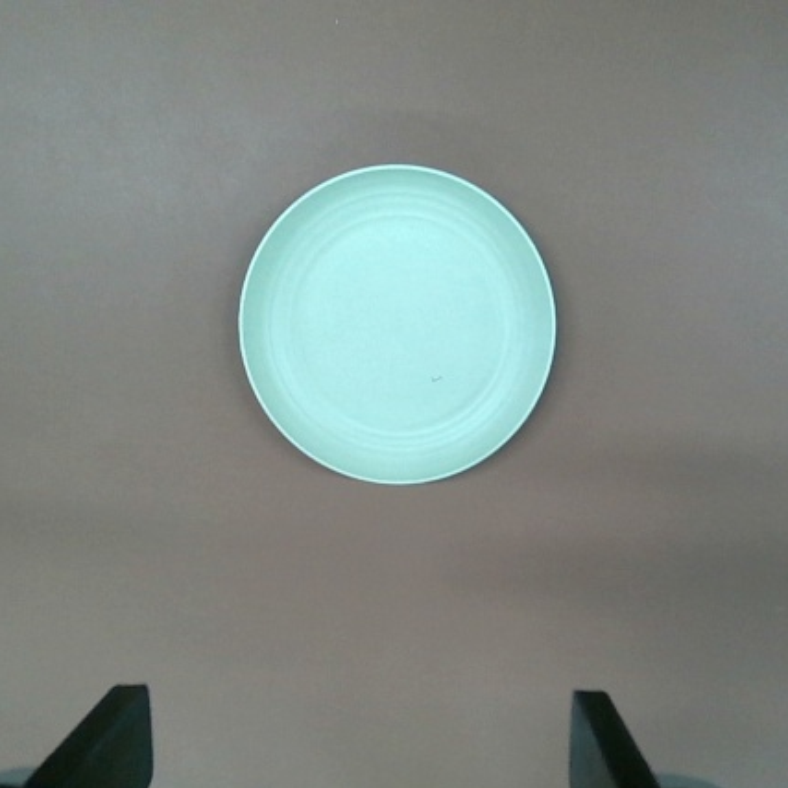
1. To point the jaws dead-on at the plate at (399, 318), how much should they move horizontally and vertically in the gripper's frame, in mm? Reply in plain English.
3 millimetres right and 111 millimetres up should do it.
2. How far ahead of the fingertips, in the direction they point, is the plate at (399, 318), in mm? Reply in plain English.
378 millimetres from the fingertips.
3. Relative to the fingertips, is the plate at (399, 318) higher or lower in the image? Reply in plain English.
The plate at (399, 318) is higher in the image.
